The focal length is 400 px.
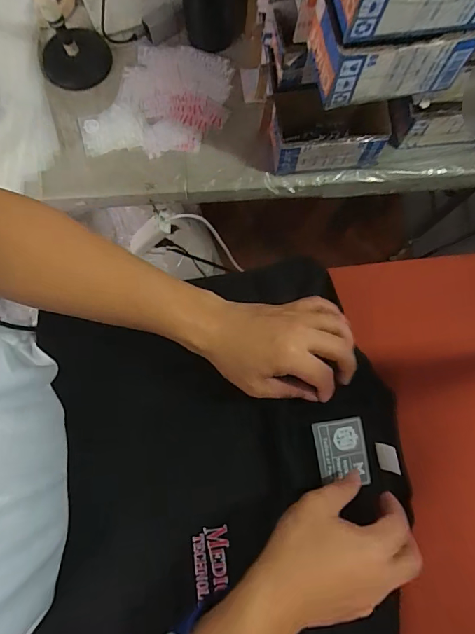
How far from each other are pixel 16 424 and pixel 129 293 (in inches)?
5.01

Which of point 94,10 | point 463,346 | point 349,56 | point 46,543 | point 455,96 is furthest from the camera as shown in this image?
point 94,10

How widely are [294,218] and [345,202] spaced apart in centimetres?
18.8

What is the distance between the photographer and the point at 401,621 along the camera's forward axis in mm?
394

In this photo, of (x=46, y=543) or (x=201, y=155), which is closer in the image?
(x=46, y=543)

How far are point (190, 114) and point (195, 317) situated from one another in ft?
1.421

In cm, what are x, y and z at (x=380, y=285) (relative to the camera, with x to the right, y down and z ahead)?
(16.2, -3.6, 44.8)

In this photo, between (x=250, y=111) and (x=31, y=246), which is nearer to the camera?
(x=31, y=246)

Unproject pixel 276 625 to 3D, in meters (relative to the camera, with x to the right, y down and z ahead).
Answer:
(0.027, 0.209, 0.281)

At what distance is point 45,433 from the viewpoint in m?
0.352

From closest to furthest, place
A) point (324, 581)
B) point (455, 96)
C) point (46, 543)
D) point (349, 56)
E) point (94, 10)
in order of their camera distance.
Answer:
1. point (324, 581)
2. point (46, 543)
3. point (349, 56)
4. point (455, 96)
5. point (94, 10)

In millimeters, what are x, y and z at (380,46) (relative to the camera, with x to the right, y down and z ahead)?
(140, -265, 377)

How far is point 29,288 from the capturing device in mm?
322

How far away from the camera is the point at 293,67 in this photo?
19.62 inches

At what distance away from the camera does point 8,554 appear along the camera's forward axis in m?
0.275

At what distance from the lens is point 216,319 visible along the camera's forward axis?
351 mm

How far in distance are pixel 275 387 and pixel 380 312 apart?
16.8 cm

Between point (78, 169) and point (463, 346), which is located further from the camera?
point (78, 169)

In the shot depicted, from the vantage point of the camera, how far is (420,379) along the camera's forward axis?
1.455 feet

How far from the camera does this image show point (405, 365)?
0.446 meters

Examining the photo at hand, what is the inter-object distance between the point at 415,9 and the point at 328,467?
42.7cm

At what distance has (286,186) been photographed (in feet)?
1.996

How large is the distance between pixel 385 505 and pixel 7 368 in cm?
32.4
